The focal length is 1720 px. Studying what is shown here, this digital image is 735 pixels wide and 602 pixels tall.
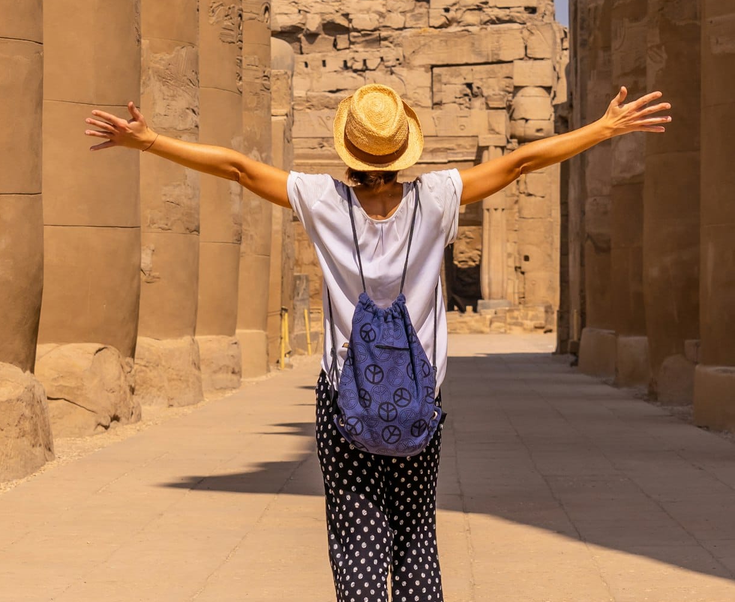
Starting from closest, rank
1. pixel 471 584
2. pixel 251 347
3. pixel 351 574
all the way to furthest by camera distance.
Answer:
pixel 351 574 < pixel 471 584 < pixel 251 347

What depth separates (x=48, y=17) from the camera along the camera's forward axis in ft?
45.3

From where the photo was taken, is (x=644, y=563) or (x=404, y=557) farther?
(x=644, y=563)

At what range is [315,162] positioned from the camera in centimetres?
4159

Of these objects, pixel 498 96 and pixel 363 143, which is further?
pixel 498 96

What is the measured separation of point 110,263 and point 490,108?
3120cm

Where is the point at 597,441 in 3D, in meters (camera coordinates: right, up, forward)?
(1.78, -1.09, 13.38)

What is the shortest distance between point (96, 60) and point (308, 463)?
161 inches

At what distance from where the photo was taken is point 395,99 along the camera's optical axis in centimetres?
478

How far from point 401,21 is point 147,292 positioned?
107 ft

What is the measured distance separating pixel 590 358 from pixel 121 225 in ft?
36.5

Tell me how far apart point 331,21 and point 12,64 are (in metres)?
39.1

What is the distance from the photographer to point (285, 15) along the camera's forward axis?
4947 cm

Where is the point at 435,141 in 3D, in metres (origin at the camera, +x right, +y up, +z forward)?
(1.71, 3.98, 43.05)

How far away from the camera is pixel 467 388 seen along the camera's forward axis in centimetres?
2080

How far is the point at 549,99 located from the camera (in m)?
44.8

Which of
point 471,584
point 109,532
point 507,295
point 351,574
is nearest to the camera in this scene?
point 351,574

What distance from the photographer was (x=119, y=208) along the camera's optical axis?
14021 millimetres

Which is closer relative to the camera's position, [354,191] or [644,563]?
[354,191]

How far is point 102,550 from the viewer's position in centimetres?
771

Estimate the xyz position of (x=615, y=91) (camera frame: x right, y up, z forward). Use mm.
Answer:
(3217, 2713, 22371)

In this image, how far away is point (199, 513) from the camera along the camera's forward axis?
9.07 meters

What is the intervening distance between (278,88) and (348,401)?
81.0ft
